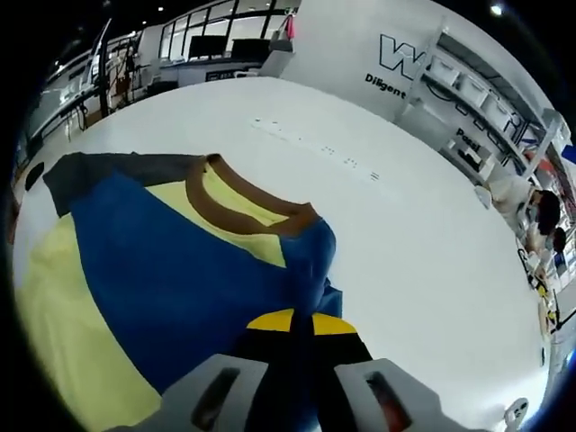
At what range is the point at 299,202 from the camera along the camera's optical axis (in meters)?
0.191

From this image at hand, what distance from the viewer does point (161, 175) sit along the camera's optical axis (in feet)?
0.532

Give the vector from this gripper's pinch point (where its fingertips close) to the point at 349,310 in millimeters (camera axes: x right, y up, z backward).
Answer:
(27, -9, -3)

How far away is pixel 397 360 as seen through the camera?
108 millimetres

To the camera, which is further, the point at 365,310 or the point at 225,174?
the point at 225,174

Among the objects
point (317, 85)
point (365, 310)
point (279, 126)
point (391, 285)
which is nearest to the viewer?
point (365, 310)

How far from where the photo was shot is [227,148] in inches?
8.88

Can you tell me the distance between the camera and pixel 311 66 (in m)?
1.826

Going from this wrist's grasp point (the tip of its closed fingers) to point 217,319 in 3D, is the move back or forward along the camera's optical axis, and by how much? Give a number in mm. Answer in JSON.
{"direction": "back", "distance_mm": 27}

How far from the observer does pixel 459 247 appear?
22.4 centimetres

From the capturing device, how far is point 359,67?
1.618 meters

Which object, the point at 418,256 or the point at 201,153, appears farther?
the point at 201,153

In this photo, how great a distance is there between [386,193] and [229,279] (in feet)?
0.759

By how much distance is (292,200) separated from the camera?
7.50 inches

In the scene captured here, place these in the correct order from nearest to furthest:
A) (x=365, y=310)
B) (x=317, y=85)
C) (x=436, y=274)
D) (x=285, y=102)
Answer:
(x=365, y=310)
(x=436, y=274)
(x=285, y=102)
(x=317, y=85)

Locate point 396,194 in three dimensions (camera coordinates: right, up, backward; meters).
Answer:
(0.145, 0.046, -0.256)

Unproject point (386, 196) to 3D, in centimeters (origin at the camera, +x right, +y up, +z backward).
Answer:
(12.1, 4.0, -24.3)

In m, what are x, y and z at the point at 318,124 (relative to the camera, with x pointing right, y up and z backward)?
(0.040, 0.214, -0.361)

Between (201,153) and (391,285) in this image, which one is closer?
(391,285)

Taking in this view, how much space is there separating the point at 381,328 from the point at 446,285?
0.393 ft

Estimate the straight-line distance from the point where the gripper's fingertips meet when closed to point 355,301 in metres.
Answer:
0.035

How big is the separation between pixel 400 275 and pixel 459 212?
0.298 meters

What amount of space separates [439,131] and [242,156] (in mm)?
1726

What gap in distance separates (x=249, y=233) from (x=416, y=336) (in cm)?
17.0

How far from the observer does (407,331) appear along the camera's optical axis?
0.126 metres

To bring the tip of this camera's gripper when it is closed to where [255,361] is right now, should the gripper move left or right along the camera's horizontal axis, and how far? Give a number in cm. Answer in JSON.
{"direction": "left", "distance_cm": 2.8}

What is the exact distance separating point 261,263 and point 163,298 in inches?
2.98
